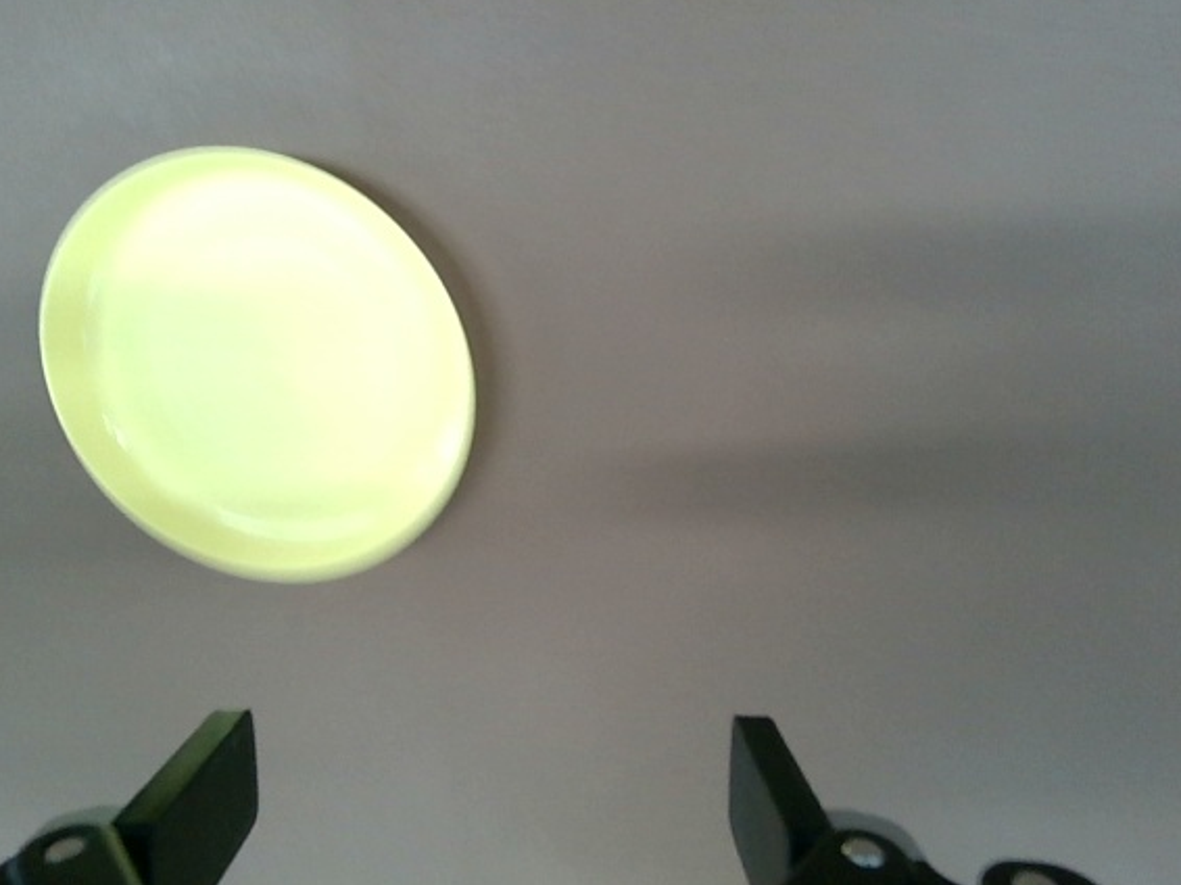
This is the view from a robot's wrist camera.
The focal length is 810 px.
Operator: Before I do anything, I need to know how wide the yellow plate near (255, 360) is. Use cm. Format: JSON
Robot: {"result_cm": 19.1}
